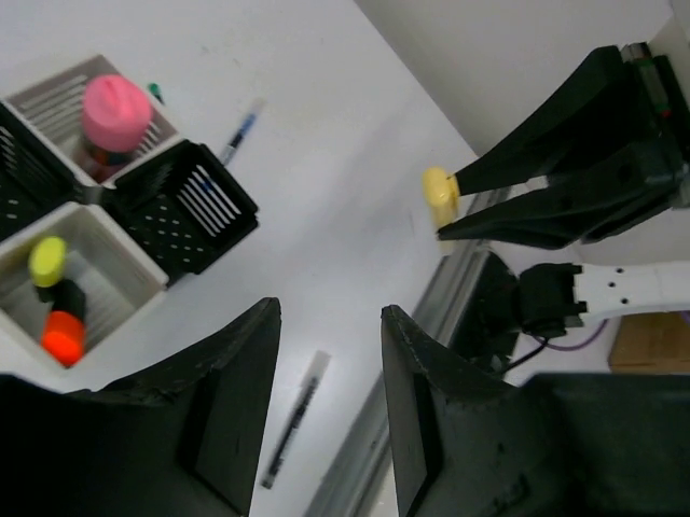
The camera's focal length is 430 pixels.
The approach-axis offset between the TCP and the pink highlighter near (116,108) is 16.6 cm.
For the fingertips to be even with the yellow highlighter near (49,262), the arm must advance 7.6 cm.
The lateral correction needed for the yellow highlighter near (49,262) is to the left.
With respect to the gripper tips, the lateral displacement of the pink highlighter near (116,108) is 14.3 cm to the left.
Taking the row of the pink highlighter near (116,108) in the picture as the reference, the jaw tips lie below it.
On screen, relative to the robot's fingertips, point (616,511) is lower.
